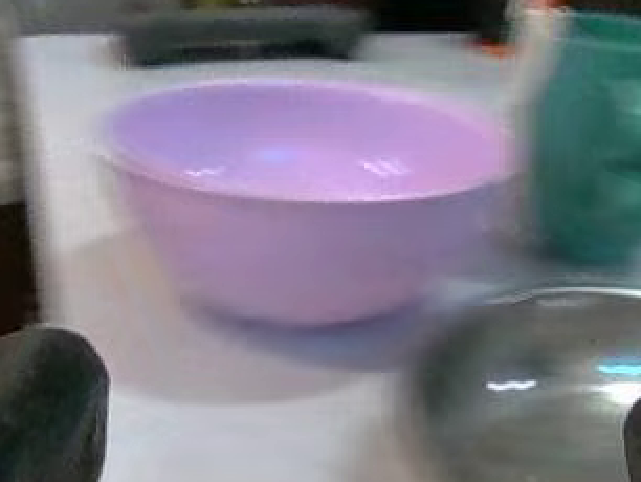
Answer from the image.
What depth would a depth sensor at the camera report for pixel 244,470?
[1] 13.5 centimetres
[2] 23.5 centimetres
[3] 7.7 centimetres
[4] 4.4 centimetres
[2]
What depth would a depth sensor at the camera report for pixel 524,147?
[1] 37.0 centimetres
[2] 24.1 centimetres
[1]
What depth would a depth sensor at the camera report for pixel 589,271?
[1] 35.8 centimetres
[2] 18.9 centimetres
[1]
